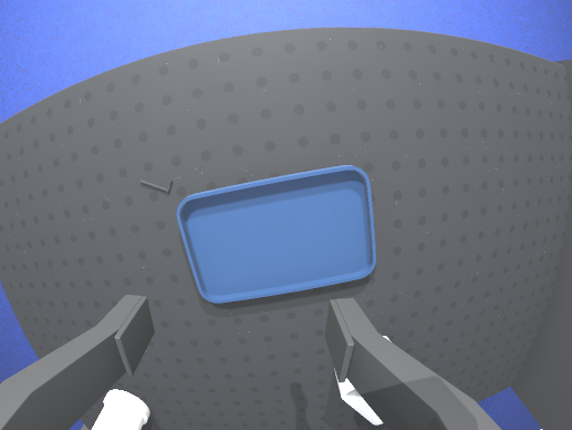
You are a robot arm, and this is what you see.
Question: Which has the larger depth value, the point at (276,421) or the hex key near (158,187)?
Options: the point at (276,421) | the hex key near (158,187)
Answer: the point at (276,421)

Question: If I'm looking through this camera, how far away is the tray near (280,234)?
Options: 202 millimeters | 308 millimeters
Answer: 308 millimeters

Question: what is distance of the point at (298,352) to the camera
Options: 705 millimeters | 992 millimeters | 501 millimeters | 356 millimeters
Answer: 356 millimeters

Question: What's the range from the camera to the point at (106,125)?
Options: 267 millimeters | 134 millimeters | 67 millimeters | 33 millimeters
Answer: 267 millimeters

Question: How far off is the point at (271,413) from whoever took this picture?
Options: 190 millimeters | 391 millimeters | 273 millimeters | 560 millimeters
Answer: 391 millimeters

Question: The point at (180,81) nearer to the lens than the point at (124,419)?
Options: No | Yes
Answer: Yes

